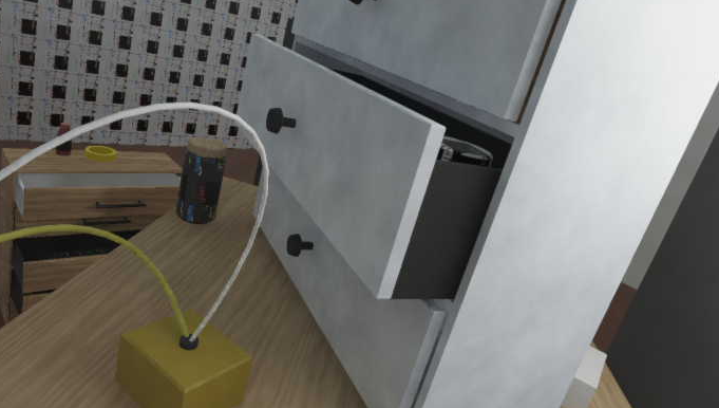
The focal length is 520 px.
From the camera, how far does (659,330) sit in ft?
2.93

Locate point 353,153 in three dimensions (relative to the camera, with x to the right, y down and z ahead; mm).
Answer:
(-6, -42, 431)

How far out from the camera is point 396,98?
71.1cm

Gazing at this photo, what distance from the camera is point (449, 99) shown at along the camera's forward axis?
1.433 feet

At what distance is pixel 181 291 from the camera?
59.9 centimetres

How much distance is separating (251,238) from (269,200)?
38.9cm

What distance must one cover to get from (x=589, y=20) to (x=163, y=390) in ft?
1.34

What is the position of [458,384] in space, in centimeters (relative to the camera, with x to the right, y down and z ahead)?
(8.3, 15.2, 44.4)

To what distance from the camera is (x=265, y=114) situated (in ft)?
2.10

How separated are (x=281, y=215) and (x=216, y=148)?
0.14m

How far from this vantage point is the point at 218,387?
1.380 feet

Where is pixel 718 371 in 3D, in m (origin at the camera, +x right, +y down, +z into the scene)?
(0.489, 0.229, 0.738)

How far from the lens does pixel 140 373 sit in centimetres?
41.7

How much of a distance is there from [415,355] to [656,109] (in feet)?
0.88

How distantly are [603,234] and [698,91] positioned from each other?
0.13 meters

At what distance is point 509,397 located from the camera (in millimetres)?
484

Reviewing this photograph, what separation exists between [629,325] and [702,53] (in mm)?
713

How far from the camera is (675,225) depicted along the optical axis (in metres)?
0.94
